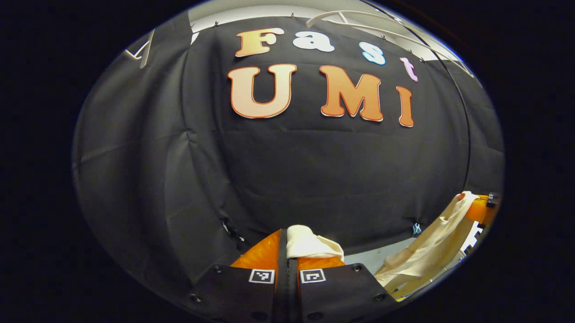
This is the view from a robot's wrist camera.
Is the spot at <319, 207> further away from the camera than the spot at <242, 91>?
Yes
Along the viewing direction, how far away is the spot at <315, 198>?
The estimated depth of the spot at <315, 198> from the camera is 0.770 m.
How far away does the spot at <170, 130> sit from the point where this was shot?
Along the camera's viewing axis, the spot at <170, 130> is 0.484 m out.
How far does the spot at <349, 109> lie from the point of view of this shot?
The spot at <349, 109> sits 0.597 m from the camera.
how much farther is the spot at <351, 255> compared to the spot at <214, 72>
The distance from the camera to the spot at <351, 255> exceeds that to the spot at <214, 72> by 0.327 m.
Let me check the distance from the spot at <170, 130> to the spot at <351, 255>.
The 3D distance between the spot at <170, 130> and the spot at <351, 255> comes to 1.490 m.
